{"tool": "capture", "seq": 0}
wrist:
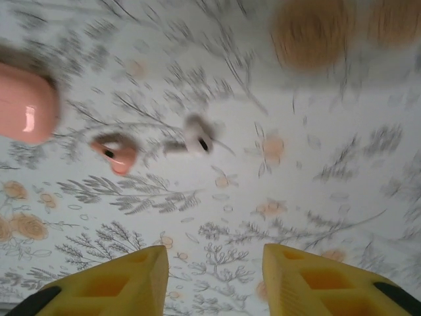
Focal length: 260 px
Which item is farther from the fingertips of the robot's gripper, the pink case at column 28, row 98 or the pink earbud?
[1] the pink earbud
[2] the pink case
[2]
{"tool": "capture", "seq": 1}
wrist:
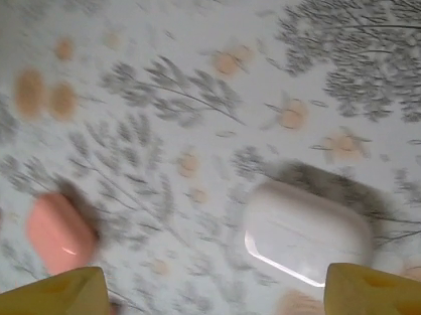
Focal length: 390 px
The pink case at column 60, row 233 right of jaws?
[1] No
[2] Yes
[1]
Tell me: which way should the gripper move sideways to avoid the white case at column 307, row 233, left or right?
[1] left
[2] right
[1]
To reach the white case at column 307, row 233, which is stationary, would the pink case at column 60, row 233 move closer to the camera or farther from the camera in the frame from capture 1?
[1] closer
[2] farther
[1]
